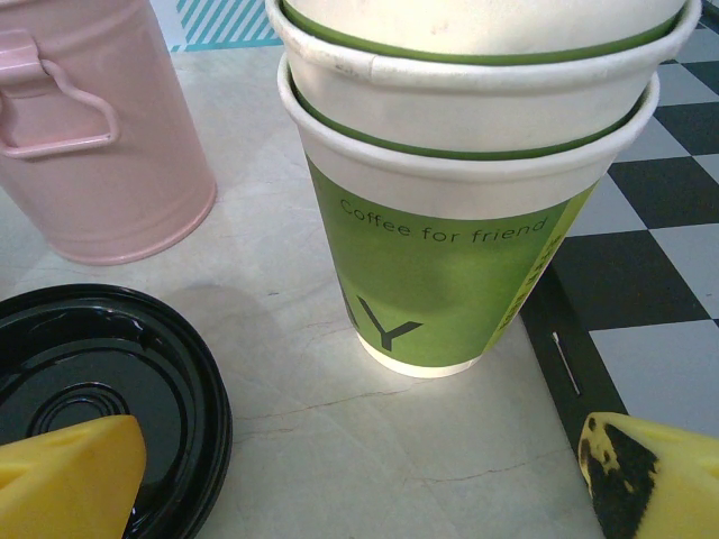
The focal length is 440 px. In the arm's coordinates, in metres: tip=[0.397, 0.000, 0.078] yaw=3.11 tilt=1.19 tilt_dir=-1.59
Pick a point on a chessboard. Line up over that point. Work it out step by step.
Chessboard: at (620, 317)
Spot straight below the gripper: (366, 516)
Error right in the picture ≈ 0.082 m
Error up in the picture ≈ 0.046 m
Picture right, in the arm's axes = (cos(yaw), sin(yaw)) = (cos(3.11), sin(3.11)) = (-1.000, 0.032)
Picture up, in the arm's axes = (-sin(yaw), cos(yaw)) = (-0.032, -1.000)
Move = error right × picture right + error up × picture up = 0.082 × (-1.000, 0.032) + 0.046 × (-0.032, -1.000) = (-0.083, -0.043) m
Target = tip + move = (0.397, 0.000) + (-0.083, -0.043) = (0.314, -0.043) m
Length of the move = √((-0.083)² + (-0.043)²) = 0.093 m
Lined up to begin with (within 0.02 m)? 0.093 ≥ 0.02, so no
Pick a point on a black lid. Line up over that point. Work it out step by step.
Black lid: at (91, 350)
Spot straight below the gripper: (366, 516)
Error right in the picture ≈ -0.091 m
Error up in the picture ≈ 0.042 m
Picture right, in the arm's axes = (cos(yaw), sin(yaw)) = (cos(3.11), sin(3.11)) = (-1.000, 0.032)
Picture up, in the arm's axes = (-sin(yaw), cos(yaw)) = (-0.032, -1.000)
Move = error right × picture right + error up × picture up = -0.091 × (-1.000, 0.032) + 0.042 × (-0.032, -1.000) = (0.090, -0.045) m
Target = tip + move = (0.397, 0.000) + (0.090, -0.045) = (0.487, -0.045) m
Length of the move = √(0.090² + (-0.045)²) = 0.101 m
Lined up to begin with (within 0.02 m)? 0.101 ≥ 0.02, so no
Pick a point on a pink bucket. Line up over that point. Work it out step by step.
Pink bucket: at (103, 163)
Spot straight below the gripper: (366, 516)
Error right in the picture ≈ -0.104 m
Error up in the picture ≈ 0.114 m
Picture right, in the arm's axes = (cos(yaw), sin(yaw)) = (cos(3.11), sin(3.11)) = (-1.000, 0.032)
Picture up, in the arm's axes = (-sin(yaw), cos(yaw)) = (-0.032, -1.000)
Move = error right × picture right + error up × picture up = -0.104 × (-1.000, 0.032) + 0.114 × (-0.032, -1.000) = (0.100, -0.117) m
Target = tip + move = (0.397, 0.000) + (0.100, -0.117) = (0.497, -0.117) m
Length of the move = √(0.100² + (-0.117)²) = 0.154 m
Lined up to begin with (within 0.02 m)? 0.154 ≥ 0.02, so no
